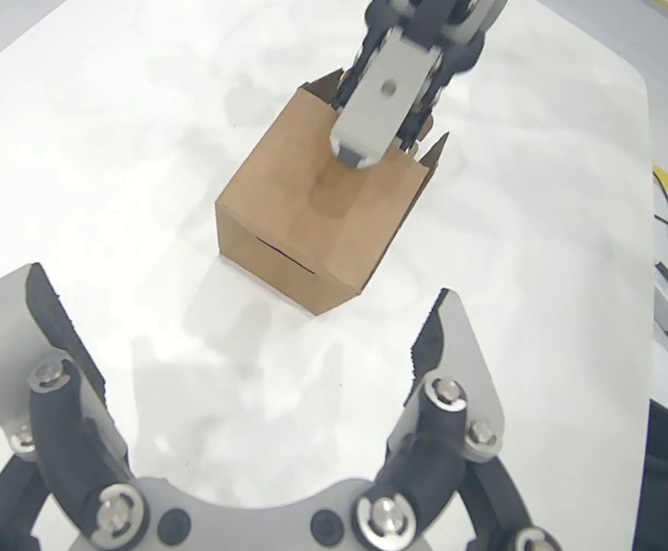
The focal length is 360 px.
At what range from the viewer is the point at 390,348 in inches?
10.15

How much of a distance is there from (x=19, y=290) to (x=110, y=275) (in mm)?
147

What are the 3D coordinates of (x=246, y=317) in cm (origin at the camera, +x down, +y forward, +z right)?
(2.7, 22.7, -5.6)

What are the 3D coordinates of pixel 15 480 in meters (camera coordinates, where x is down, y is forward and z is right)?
(0.046, 0.064, -0.069)

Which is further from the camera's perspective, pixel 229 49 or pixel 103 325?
pixel 229 49

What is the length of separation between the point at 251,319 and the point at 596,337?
0.938ft

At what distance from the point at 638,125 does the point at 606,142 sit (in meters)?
0.09

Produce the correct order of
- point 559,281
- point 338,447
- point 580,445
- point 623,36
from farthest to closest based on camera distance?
point 623,36 → point 559,281 → point 580,445 → point 338,447

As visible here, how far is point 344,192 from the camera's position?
19.2cm

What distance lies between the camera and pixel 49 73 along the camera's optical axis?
23.3 centimetres

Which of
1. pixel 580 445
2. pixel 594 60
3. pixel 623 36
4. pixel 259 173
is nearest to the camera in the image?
pixel 259 173

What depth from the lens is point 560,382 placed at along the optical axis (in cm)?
30.1

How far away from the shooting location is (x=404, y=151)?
8.62 inches

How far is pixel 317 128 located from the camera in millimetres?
198

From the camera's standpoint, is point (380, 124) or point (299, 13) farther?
point (299, 13)

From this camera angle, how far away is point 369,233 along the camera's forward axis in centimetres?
19.0

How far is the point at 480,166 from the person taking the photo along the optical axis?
356mm

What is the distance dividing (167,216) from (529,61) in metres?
0.45

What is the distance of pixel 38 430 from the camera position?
55 mm

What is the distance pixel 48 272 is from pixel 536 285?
366mm

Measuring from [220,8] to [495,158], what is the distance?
0.971ft

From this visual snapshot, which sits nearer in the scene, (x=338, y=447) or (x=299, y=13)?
(x=338, y=447)

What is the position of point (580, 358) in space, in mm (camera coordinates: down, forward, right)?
(65, 317, 192)
